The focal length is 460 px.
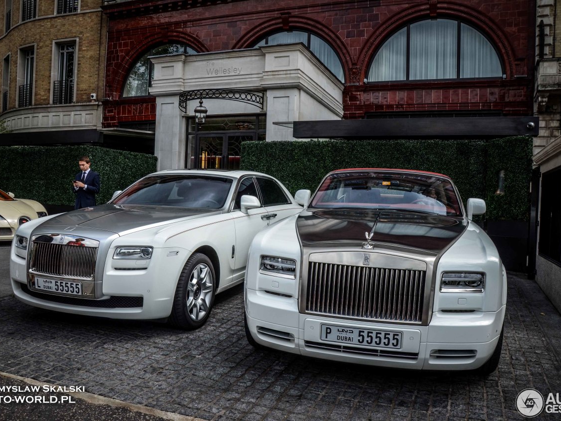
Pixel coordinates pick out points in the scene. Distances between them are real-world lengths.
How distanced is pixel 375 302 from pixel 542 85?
14646 mm

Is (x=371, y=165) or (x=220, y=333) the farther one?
(x=371, y=165)

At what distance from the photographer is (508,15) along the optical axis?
53.9ft

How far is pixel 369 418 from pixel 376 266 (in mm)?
991

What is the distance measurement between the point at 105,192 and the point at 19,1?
17.3 metres

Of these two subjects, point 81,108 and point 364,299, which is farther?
point 81,108

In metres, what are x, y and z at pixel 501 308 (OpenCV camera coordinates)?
(1.59, 0.71, 3.32)

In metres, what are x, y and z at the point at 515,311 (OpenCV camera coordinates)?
(2.97, 1.27, 5.82)

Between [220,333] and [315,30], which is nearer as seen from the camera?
[220,333]

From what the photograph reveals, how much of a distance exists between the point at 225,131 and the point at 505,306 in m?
12.8

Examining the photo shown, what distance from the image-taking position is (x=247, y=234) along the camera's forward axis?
575 cm

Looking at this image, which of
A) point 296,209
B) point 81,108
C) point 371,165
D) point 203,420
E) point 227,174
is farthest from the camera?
point 81,108

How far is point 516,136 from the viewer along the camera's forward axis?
358 inches

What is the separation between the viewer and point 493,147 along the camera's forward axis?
9315 mm

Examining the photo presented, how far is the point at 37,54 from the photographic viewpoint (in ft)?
74.3

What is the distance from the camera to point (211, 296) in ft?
16.1

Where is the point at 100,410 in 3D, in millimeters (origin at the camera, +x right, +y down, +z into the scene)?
(-1158, 1287, 2921)

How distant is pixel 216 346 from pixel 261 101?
11.3 m

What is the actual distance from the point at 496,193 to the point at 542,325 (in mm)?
4456

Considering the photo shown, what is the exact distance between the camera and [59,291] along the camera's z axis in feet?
13.8

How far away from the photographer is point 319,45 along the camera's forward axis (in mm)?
18692

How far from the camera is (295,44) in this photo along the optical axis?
43.4 ft

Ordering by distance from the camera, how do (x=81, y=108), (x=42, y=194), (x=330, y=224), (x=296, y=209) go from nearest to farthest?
1. (x=330, y=224)
2. (x=296, y=209)
3. (x=42, y=194)
4. (x=81, y=108)
